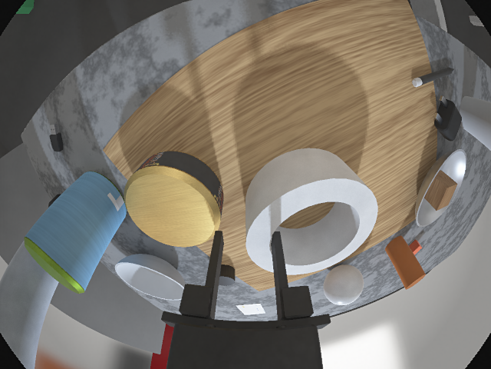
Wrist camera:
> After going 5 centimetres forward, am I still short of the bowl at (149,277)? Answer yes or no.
no
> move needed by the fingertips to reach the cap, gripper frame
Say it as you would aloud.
left by three centimetres, then down by eleven centimetres, then forward by three centimetres
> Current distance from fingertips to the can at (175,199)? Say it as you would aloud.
six centimetres
